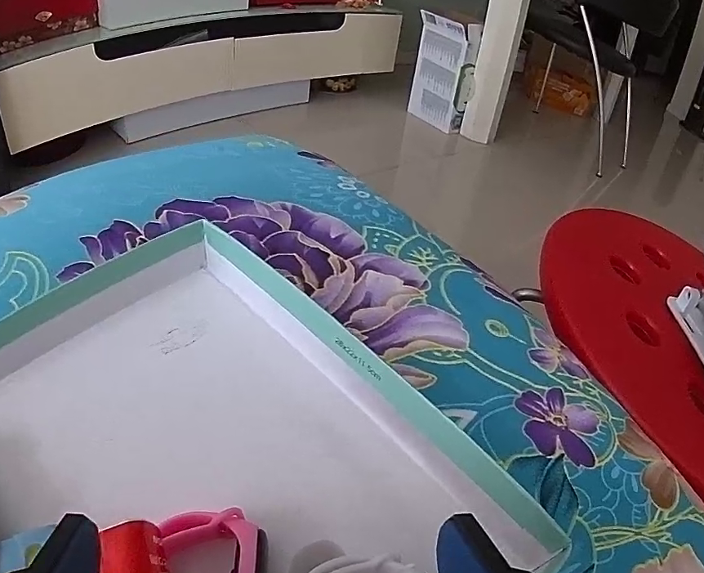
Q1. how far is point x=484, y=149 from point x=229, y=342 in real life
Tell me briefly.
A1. The straight-line distance between point x=229, y=342 and point x=484, y=149 is 1569 millimetres.

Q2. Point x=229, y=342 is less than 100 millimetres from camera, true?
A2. no

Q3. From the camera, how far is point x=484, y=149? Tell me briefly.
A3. Point x=484, y=149 lies at roughly 1630 millimetres from the camera.

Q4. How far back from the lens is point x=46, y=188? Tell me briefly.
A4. The distance from the camera to point x=46, y=188 is 316 millimetres.

